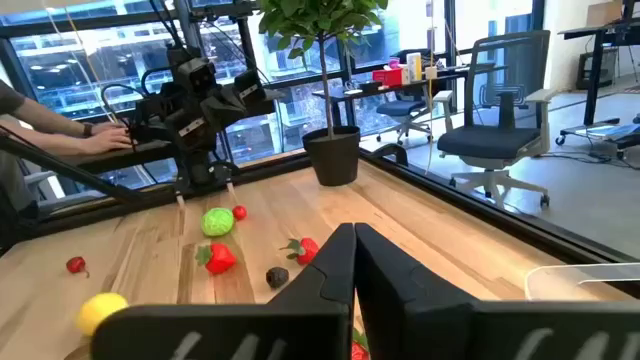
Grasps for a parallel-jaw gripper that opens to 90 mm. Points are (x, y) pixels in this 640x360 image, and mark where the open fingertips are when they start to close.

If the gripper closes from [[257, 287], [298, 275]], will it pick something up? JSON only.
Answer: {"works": true}

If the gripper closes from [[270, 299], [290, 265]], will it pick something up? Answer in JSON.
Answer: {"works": true}

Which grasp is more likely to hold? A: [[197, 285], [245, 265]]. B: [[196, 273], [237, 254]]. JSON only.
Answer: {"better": "B", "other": "misses"}

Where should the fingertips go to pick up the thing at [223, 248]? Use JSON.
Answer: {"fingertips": [[191, 269], [243, 261]]}

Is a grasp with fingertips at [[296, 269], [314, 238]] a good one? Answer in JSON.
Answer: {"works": true}

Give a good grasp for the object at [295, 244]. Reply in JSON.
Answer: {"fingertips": [[285, 254], [323, 246]]}

